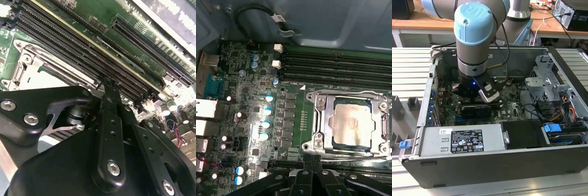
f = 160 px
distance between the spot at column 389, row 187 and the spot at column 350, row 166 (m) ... 0.077
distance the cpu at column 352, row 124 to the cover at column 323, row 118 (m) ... 0.032
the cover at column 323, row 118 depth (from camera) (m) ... 0.174
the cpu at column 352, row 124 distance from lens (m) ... 0.169
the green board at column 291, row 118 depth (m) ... 0.179
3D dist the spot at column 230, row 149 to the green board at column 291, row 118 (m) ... 0.073
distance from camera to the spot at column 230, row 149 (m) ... 0.175
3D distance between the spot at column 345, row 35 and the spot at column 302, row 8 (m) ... 0.058
